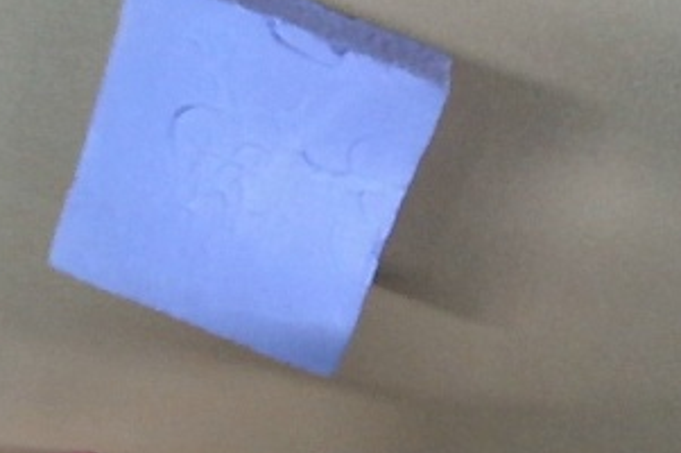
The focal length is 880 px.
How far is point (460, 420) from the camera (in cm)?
23.3
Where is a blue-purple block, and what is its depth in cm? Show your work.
Location: (263, 123)
Opposite edges: (98, 101), (395, 219)
Size in pixels = sqrt((395 - 98)**2 + (219 - 101)**2) = 320 px
Actual size ~ 5.8 cm
Depth = focal length * actual size / size in pixels = 880 * 5.8 / 320 = 15.9 cm
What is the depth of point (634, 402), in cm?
22.7
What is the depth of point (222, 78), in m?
0.15
